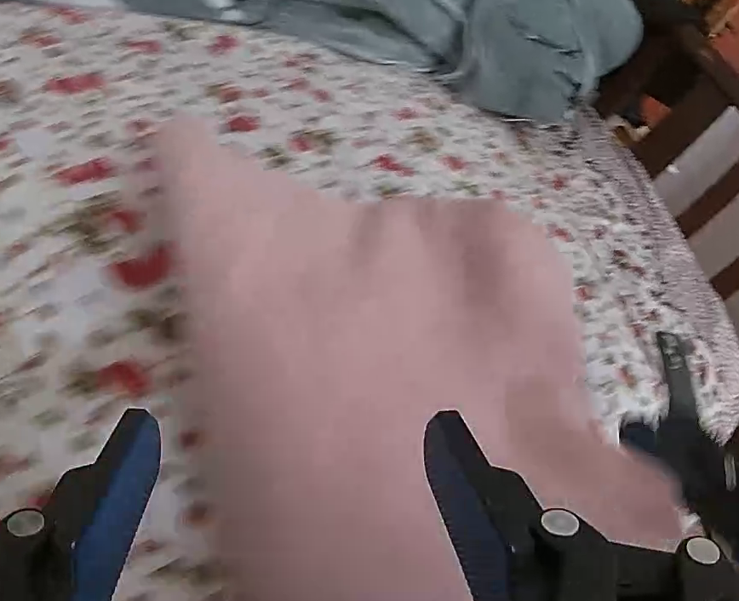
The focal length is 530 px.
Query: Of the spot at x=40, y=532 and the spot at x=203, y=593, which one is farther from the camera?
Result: The spot at x=203, y=593.
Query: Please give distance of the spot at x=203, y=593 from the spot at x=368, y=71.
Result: Around 50.3 centimetres.
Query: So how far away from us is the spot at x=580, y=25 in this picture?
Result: Around 58.2 centimetres.
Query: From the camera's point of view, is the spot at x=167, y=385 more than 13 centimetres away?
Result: Yes.
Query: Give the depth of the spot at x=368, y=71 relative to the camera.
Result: Around 52.0 centimetres.
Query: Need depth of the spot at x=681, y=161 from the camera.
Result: Around 73.1 centimetres.
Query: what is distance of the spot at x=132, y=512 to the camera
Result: Around 9.0 centimetres.
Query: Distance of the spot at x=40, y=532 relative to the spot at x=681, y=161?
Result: Around 91.5 centimetres.
